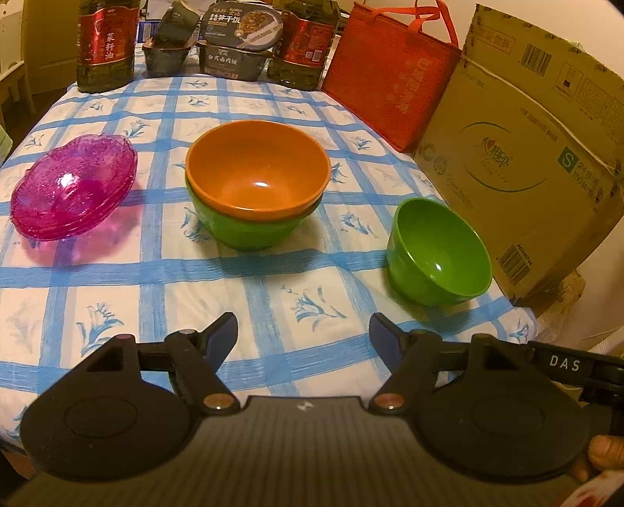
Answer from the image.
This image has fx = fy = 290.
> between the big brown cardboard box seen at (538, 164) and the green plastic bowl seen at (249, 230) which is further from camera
big brown cardboard box
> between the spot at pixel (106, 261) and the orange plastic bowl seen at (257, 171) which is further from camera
orange plastic bowl seen at (257, 171)
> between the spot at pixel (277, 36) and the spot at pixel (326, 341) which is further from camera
spot at pixel (277, 36)
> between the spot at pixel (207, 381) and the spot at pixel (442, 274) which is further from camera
spot at pixel (442, 274)
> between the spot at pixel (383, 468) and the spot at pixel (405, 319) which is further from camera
spot at pixel (405, 319)
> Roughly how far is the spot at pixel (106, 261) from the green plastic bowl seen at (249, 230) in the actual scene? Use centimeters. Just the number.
16.9
